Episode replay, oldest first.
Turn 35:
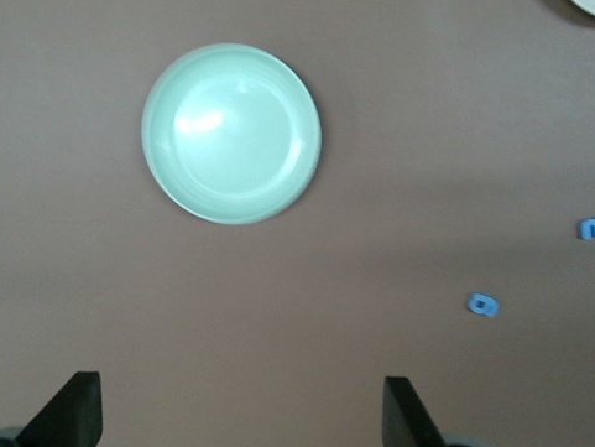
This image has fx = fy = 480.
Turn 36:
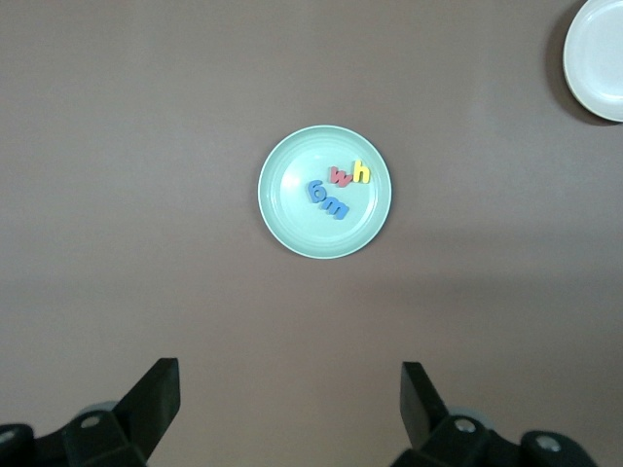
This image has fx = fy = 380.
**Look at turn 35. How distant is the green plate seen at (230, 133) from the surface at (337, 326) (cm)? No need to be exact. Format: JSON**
{"estimate_cm": 27}

